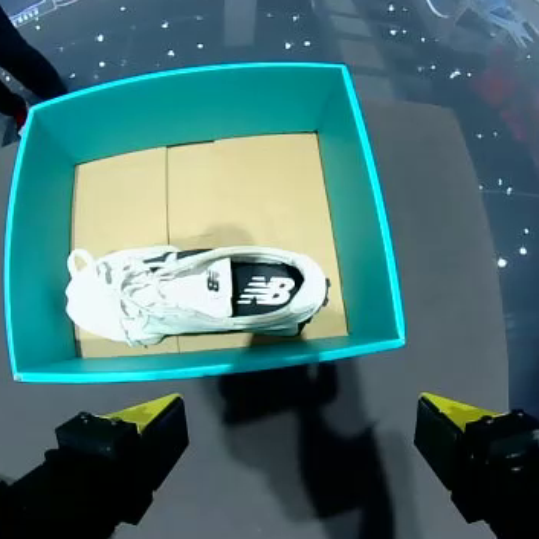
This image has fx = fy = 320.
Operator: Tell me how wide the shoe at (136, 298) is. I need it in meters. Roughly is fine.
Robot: 0.07
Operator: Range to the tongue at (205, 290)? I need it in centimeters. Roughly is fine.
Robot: 28
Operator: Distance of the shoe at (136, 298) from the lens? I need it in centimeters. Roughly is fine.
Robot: 29
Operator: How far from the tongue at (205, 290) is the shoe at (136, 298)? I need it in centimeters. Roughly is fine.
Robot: 8
